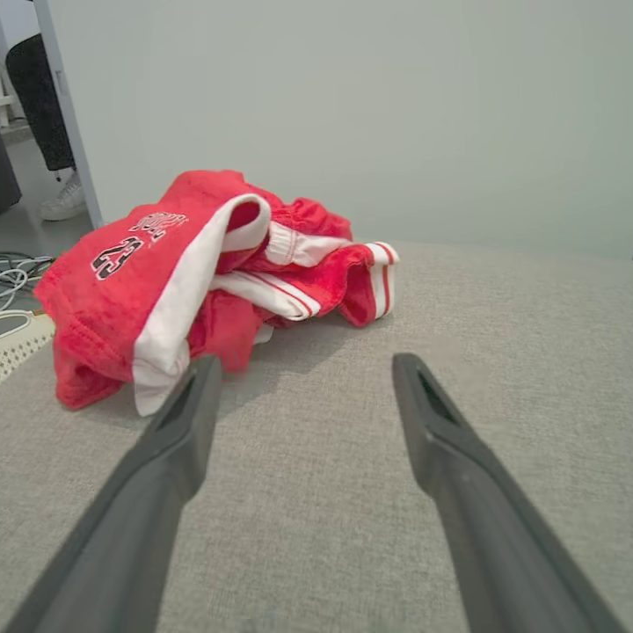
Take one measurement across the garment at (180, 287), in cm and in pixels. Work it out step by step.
Physical size ≈ 18.4 cm
Opposite edges: (54, 341), (346, 219)
Apparent size = sqrt((346 - 54)^2 + (341 - 219)^2) = 316 px
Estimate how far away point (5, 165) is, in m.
1.573
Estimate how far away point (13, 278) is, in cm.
111.4
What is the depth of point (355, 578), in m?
0.171
